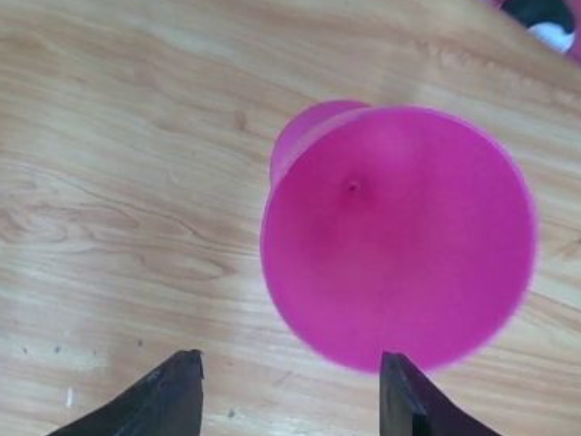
**Question:** What distance separates the spot at x=547, y=121 from the camera?
**Answer:** about 36 cm

**Question:** which one closer to camera, the spot at x=320, y=336 or the spot at x=79, y=249?
**Answer:** the spot at x=320, y=336

**Question:** The spot at x=175, y=410 and the spot at x=556, y=117: which of them is farther from the lens?
**Answer:** the spot at x=556, y=117

**Question:** Roughly how far is the spot at x=79, y=249 from the spot at x=320, y=336 in the actual scene?
**Answer:** about 20 cm

